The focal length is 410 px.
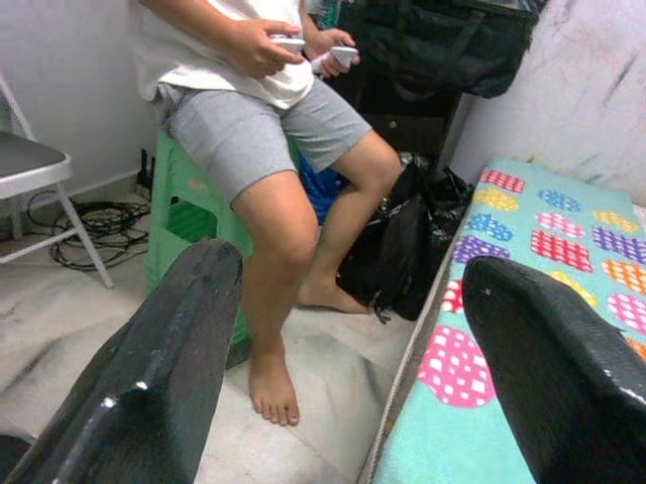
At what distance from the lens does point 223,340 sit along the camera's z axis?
89 millimetres

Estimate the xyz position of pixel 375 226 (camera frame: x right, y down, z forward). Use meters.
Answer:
(0.130, -0.047, 1.100)

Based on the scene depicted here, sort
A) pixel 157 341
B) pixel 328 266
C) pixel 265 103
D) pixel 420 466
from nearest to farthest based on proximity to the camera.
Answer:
pixel 157 341, pixel 420 466, pixel 265 103, pixel 328 266

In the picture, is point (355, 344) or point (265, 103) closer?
point (265, 103)

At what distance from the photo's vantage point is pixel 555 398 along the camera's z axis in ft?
0.219

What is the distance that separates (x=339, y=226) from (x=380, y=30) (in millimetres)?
548

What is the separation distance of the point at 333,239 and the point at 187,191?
36.0 cm

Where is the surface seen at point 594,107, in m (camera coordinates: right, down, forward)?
(0.831, -0.427, 1.268)

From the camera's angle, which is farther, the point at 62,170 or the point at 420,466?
the point at 62,170

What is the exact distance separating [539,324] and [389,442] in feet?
1.424

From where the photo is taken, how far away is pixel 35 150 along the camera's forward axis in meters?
0.876

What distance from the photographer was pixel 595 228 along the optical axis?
1.044m

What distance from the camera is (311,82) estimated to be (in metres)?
0.875

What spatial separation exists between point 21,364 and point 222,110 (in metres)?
0.681

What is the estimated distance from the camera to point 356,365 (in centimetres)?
102.2

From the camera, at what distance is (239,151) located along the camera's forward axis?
0.676 m

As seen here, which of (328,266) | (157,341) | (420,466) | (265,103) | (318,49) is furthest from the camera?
(328,266)

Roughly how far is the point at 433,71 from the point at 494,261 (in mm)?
1081

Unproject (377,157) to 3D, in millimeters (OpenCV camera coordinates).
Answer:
(113, -197, 935)

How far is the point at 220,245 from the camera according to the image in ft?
0.305

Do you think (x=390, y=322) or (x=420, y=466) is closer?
(x=420, y=466)

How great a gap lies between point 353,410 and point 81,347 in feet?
2.053

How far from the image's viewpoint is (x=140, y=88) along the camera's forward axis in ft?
2.507
